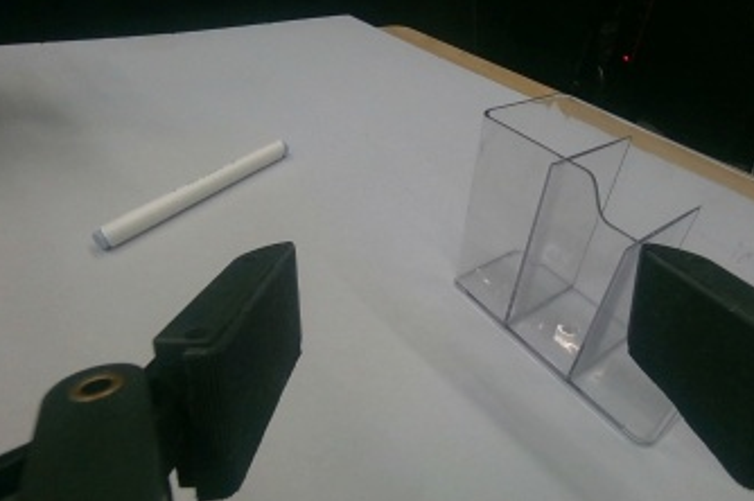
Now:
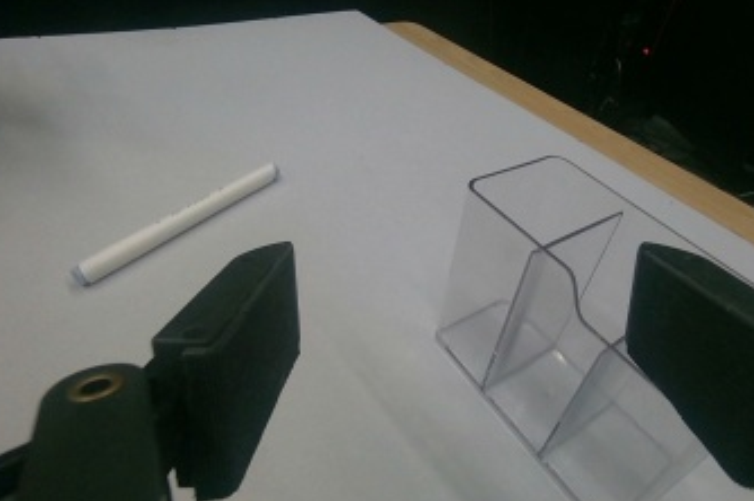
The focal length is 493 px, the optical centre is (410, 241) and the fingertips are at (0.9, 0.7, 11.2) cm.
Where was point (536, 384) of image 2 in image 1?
[557, 318]
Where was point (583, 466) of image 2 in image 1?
[612, 387]
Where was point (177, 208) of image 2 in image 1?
[192, 179]
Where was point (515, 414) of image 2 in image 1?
[540, 344]
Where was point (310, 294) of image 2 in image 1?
[328, 251]
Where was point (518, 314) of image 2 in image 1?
[540, 231]
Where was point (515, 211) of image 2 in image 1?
[534, 132]
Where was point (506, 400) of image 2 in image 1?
[530, 333]
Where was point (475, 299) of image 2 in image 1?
[490, 249]
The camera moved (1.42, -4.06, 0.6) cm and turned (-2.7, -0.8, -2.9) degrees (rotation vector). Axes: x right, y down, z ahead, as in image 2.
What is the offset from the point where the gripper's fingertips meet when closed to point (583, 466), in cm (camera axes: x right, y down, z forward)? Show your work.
In image 1: (612, 387)
Lens distortion: small
Corrected for the turn = (612, 387) rotated by (2.7, 0.8, 2.9) degrees = (610, 373)
Disparity in y = 373 - 466 = -93 px
Pixels from centre = 373 - 241 = 132 px
Depth = (focal length × move down - pixels from centre × move ahead) / disparity = (493 × (-4.06) - 132 × 0.6) / (-93) = (-2001.58 - 79.2) / (-93) = -2080.78 / (-93) = 22.4 cm
Right of the camera = (x - centre x) × depth / focal length = (583 - 410) × 22.4 / 493 = 7.9 cm
Down from the camera = (y - centre y) × depth / focal length = (466 - 241) × 22.4 / 493 = 10.2 cm
From the fingertips = (right, down, depth) - fingertips = (7.9, 10.2, 22.4) - (0.9, 0.7, 11.2) = (7.0, 9.5, 11.2) cm
Between the fingers? no
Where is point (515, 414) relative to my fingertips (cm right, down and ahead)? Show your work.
In image 1: (540, 344)
Lens distortion: small
Corrected for the turn = (540, 344) rotated by (2.7, 0.8, 2.9) degrees = (541, 327)
Disparity in y = 327 - 414 = -87 px
Pixels from centre = 327 - 241 = 86 px
Depth = (focal length × move down - pixels from centre × move ahead) / disparity = (493 × (-4.06) - 86 × 0.6) / (-87) = (-2001.58 - 51.6) / (-87) = -2053.18 / (-87) = 23.6 cm
Right of the camera = (x - centre x) × depth / focal length = (515 - 410) × 23.6 / 493 = 5.0 cm
Down from the camera = (y - centre y) × depth / focal length = (414 - 241) × 23.6 / 493 = 8.3 cm
From the fingertips = (right, down, depth) - fingertips = (5.0, 8.3, 23.6) - (0.9, 0.7, 11.2) = (4.1, 7.6, 12.4) cm
Between the fingers? no
